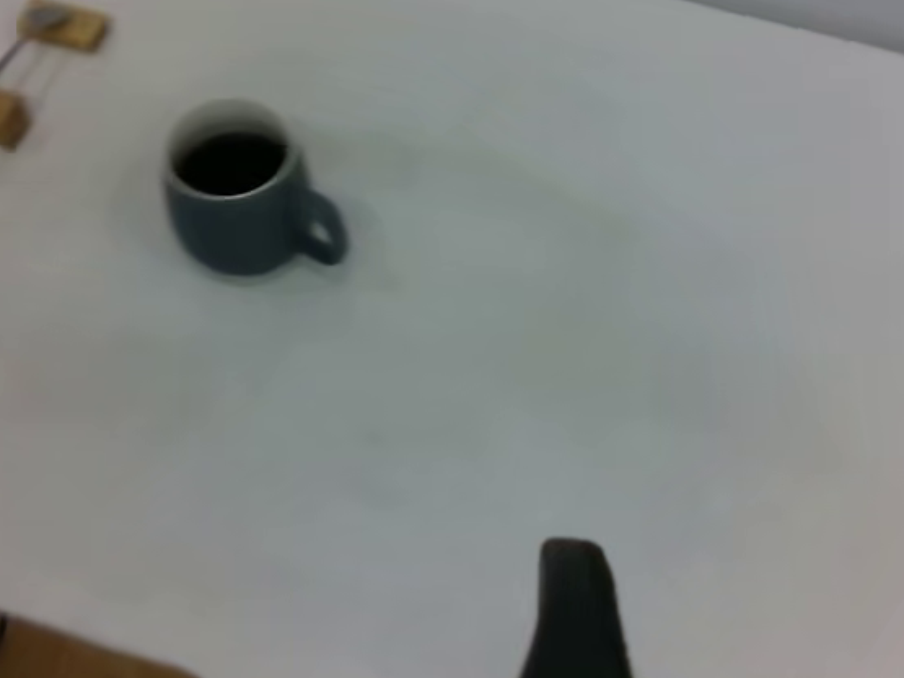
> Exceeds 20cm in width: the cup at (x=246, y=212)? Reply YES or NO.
NO
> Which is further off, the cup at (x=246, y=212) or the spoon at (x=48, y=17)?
spoon
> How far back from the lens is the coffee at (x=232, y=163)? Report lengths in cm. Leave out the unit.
65.2
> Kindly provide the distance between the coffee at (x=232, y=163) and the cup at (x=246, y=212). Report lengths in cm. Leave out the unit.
6.6
